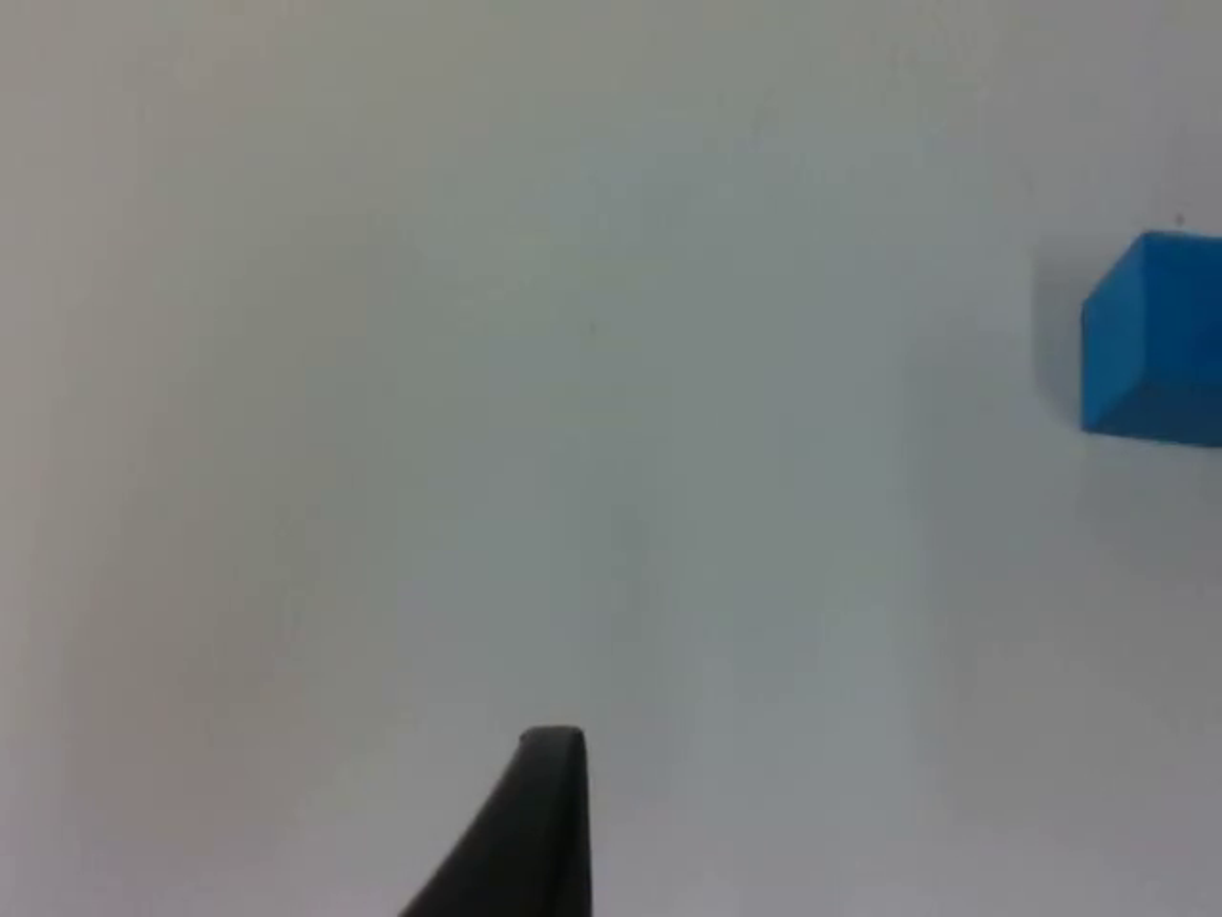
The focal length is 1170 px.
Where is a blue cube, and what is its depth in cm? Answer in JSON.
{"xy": [1152, 319], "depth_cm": 34.9}
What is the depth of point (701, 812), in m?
0.344
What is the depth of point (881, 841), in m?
0.342
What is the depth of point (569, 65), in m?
0.441
